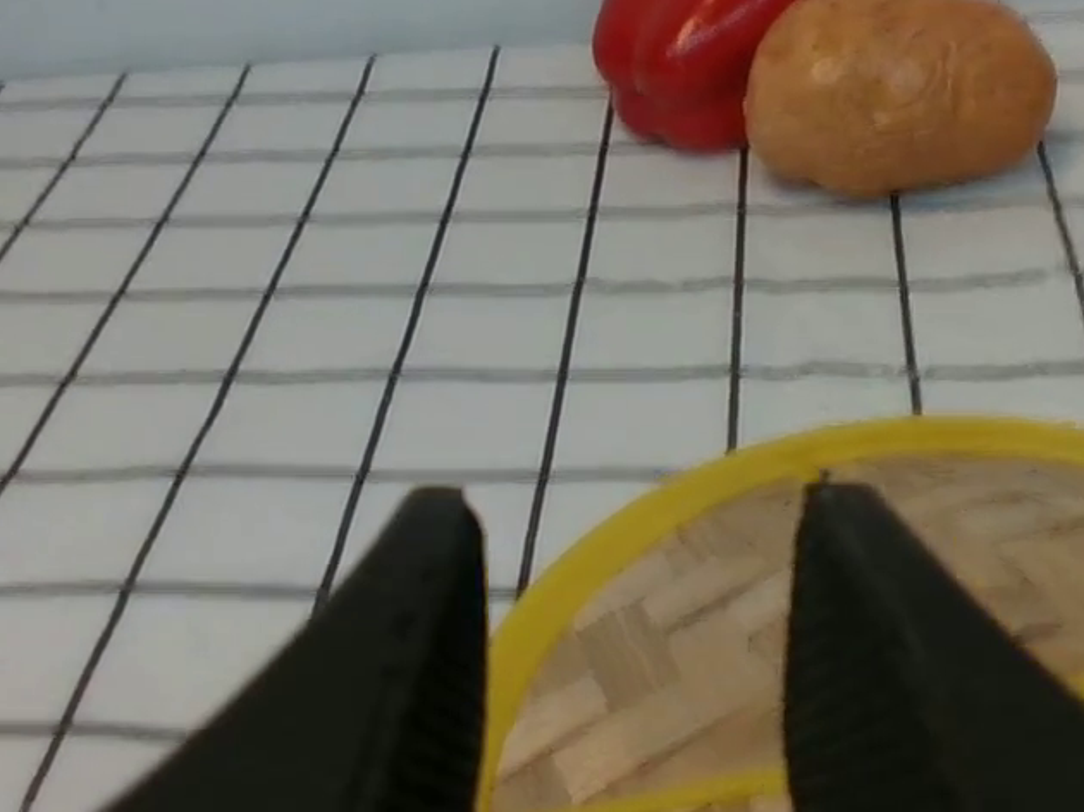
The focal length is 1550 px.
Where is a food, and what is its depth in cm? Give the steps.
Pixel: (900, 100)
Endpoints: (749, 87), (1055, 87)
Apparent size = 1055 - 749 = 306 px
Physical size ≈ 8.7 cm
Distance = focal length · physical size / apparent size = 1550 · 8.7 / 306 = 44.1 cm
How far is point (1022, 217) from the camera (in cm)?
44.3
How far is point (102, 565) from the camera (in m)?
0.360
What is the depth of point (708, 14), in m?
0.467
